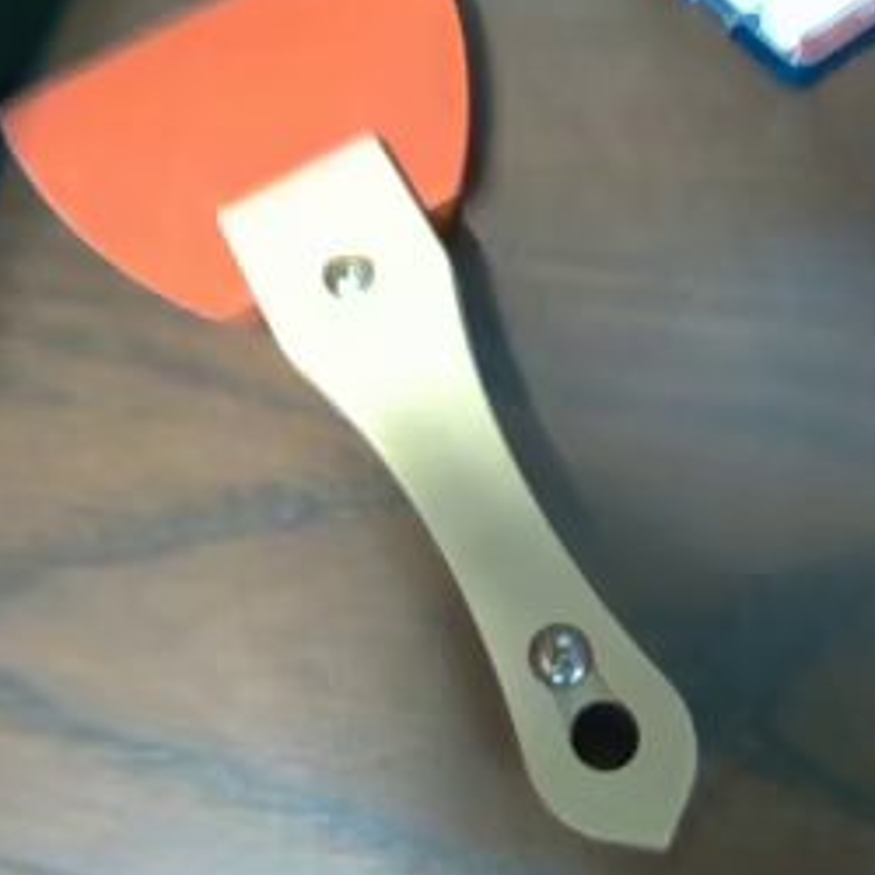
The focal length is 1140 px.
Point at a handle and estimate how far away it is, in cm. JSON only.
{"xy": [337, 243], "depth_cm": 20.8}
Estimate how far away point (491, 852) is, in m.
0.18
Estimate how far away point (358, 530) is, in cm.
20.1
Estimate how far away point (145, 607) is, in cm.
20.2
